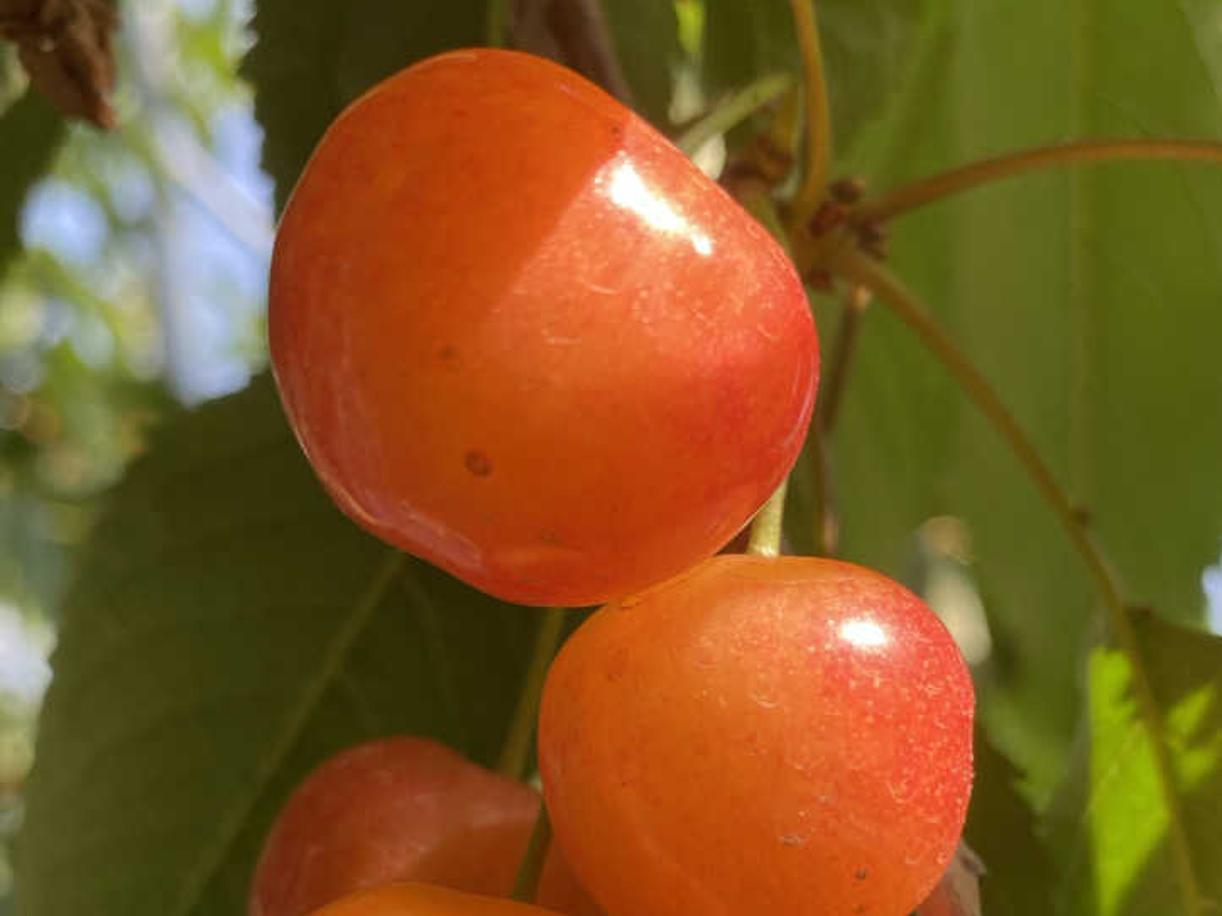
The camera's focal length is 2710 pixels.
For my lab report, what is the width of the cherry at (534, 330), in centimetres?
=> 2.3
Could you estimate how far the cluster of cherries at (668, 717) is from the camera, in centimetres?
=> 11.2
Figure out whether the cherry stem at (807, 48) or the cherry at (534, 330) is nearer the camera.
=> cherry
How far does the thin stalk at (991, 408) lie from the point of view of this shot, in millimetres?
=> 154
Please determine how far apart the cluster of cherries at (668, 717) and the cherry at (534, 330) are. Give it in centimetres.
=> 1.7
